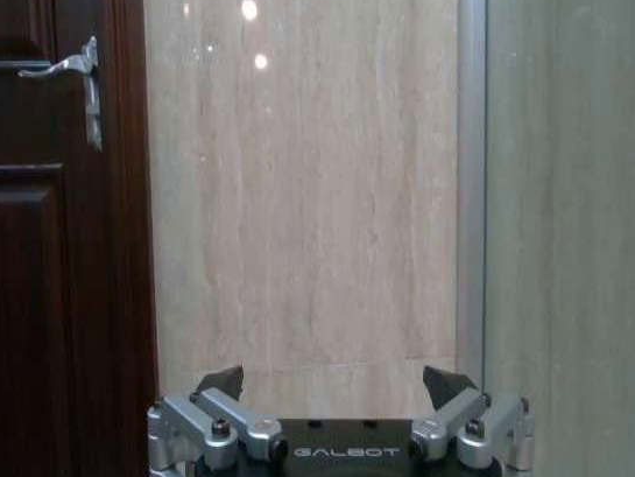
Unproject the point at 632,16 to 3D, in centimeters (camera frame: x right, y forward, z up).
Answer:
(54.0, 65.1, 28.5)

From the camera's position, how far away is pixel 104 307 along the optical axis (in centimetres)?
68.5

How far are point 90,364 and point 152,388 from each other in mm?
194

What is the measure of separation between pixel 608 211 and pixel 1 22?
1.095m

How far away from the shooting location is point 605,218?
0.658 meters

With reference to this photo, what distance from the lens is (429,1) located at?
2.044 ft

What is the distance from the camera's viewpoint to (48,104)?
0.666 m

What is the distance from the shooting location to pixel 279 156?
0.608 m

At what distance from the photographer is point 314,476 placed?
11.3 cm

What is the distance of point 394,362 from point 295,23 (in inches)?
17.56

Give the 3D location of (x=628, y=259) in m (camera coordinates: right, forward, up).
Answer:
(0.554, 0.665, -0.028)

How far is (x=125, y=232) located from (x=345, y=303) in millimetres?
356

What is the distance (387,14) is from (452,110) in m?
0.160

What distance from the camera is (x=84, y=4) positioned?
0.666 metres

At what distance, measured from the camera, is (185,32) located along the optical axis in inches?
23.23

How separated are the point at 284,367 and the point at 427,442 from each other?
510 millimetres

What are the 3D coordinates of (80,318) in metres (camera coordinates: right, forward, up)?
(-0.437, 0.683, -0.111)

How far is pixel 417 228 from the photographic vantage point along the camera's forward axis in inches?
24.81
